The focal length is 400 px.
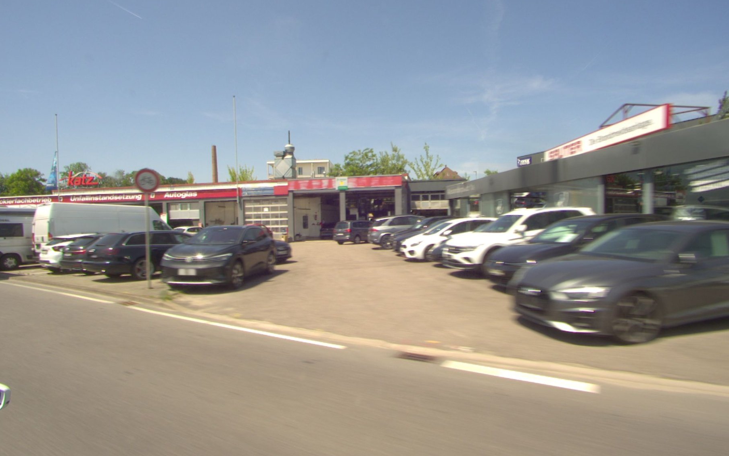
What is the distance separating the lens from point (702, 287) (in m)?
5.12

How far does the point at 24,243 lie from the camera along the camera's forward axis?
1750 centimetres

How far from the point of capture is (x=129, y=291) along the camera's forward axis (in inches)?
372

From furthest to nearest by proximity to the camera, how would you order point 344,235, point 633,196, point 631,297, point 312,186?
point 312,186, point 344,235, point 633,196, point 631,297

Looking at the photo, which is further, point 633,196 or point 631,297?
point 633,196

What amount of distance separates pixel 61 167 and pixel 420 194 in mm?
34695

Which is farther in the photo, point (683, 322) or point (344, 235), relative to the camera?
point (344, 235)

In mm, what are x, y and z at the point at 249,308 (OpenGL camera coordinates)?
(-2279, -1533, -7793)

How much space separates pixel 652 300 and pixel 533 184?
1067 centimetres

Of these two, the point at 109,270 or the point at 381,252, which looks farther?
the point at 381,252

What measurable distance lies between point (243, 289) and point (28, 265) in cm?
1515

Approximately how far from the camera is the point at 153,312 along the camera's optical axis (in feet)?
25.6

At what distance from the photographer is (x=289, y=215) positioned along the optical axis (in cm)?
3360

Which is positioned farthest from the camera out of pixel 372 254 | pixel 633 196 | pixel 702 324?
pixel 633 196

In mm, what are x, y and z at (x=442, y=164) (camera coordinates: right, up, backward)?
(10071, 7827, -51646)

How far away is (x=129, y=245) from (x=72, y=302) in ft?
10.4

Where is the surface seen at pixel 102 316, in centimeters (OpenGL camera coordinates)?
(-488, -159, -729)

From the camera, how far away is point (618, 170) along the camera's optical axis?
448 inches

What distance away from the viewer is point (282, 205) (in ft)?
111

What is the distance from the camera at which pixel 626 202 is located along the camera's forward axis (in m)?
23.1

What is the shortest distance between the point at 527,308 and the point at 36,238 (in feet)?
66.3

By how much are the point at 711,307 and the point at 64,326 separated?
9675mm

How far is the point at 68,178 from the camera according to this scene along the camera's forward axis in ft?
149
